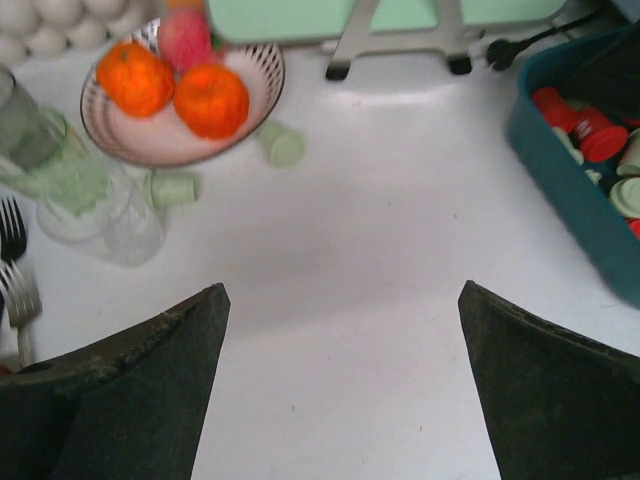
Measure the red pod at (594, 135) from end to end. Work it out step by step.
Actual size: about 4.3 cm
Edge pixels: (577, 124), (618, 152)
Size in the image = sqrt((618 - 577)^2 + (152 - 124)^2) = 50 px
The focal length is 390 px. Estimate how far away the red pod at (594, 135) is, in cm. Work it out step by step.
Depth = focal length * actual size / size in the image = 390 * 4.3 / 50 = 33.5 cm
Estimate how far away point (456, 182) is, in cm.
36.0
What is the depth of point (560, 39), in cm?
42.1
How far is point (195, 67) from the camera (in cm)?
36.1
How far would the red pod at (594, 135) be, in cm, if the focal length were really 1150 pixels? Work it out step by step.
Depth = focal length * actual size / size in the image = 1150 * 4.3 / 50 = 98.9 cm
